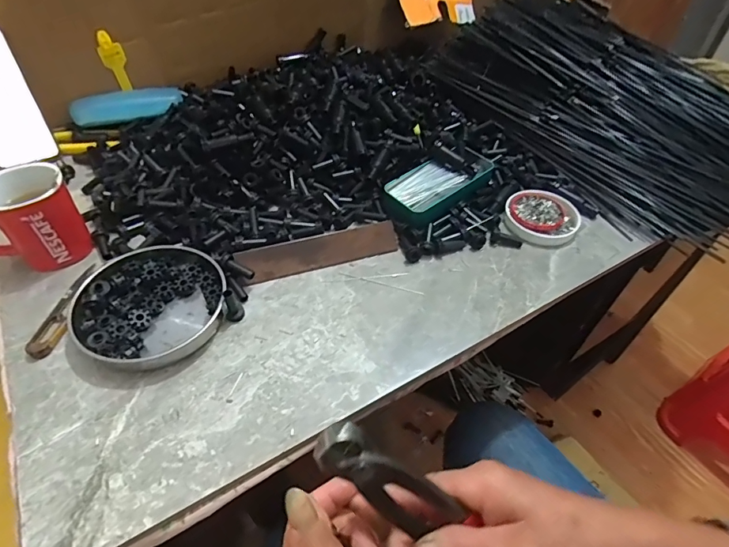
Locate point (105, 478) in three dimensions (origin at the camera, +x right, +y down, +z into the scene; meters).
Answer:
(-0.202, 0.160, 0.351)

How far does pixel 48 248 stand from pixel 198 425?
0.880 ft

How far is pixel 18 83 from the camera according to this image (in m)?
0.602

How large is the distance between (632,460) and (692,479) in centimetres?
16.8

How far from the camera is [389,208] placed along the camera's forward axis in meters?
0.561

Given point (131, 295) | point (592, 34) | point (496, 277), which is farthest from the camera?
point (592, 34)

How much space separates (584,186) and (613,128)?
0.128 m

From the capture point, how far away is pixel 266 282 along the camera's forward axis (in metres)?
0.491

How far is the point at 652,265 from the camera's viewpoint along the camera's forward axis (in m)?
0.777

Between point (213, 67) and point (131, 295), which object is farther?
point (213, 67)

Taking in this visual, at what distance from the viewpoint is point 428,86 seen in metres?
0.761

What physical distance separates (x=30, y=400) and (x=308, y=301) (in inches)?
10.27

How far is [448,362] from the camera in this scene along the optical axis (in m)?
0.447

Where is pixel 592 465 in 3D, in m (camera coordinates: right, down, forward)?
(0.615, 0.517, 1.210)

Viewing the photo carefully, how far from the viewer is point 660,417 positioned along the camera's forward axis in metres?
1.318

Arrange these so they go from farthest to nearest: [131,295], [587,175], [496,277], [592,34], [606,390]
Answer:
1. [606,390]
2. [592,34]
3. [587,175]
4. [496,277]
5. [131,295]

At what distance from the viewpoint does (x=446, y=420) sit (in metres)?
1.233

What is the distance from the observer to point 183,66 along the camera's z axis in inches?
30.42

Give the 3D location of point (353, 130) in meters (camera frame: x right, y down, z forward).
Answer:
(-0.015, -0.198, 0.618)

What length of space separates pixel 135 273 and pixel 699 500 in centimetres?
145.6

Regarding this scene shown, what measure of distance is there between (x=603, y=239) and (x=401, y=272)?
0.274m

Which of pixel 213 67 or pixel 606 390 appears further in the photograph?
pixel 606 390

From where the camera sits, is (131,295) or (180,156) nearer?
(131,295)
